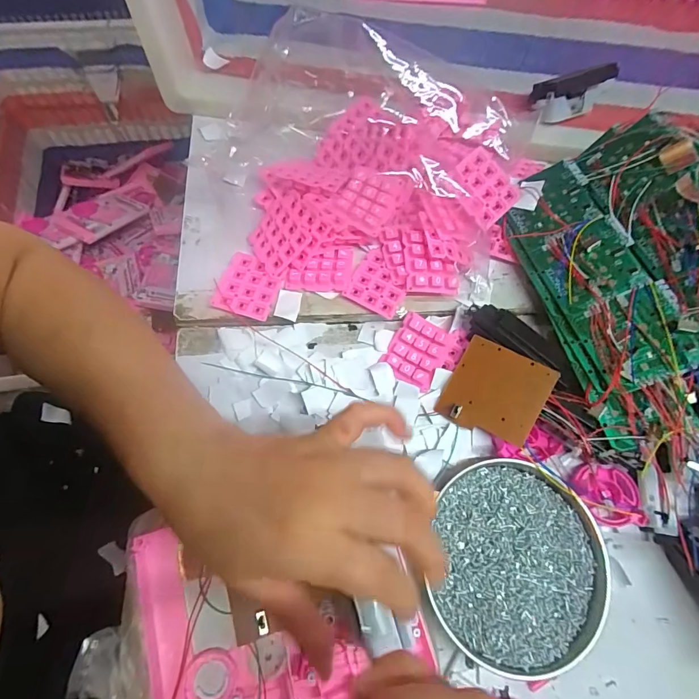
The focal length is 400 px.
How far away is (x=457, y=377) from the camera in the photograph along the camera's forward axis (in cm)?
34.8

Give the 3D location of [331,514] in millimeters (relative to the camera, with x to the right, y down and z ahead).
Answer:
(-8, 75, 185)

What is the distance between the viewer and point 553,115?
1.422ft

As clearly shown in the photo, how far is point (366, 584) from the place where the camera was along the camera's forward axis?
0.178m

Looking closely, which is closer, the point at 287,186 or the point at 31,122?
the point at 287,186

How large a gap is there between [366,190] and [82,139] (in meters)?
1.122

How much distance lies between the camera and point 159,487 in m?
0.205

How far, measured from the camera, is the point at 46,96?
3.206 ft

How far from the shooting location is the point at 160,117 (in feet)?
3.514

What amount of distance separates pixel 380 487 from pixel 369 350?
182 millimetres

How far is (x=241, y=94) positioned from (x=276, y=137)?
0.177 feet

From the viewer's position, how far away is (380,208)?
368 mm

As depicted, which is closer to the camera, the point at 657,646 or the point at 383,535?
the point at 383,535

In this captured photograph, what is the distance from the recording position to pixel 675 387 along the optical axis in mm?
295

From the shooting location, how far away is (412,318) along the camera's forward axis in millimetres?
365

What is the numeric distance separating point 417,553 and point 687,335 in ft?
0.898

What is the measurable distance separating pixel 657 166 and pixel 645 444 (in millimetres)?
230

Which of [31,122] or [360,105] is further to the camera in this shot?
[31,122]

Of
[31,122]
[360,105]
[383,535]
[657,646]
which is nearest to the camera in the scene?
[383,535]

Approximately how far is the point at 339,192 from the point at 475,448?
0.844 ft

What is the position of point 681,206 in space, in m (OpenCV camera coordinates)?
(0.268, -0.116, 0.326)

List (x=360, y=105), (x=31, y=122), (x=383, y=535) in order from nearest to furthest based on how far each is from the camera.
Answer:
(x=383, y=535) → (x=360, y=105) → (x=31, y=122)

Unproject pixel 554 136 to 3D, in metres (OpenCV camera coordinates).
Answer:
(0.221, -0.229, 0.434)
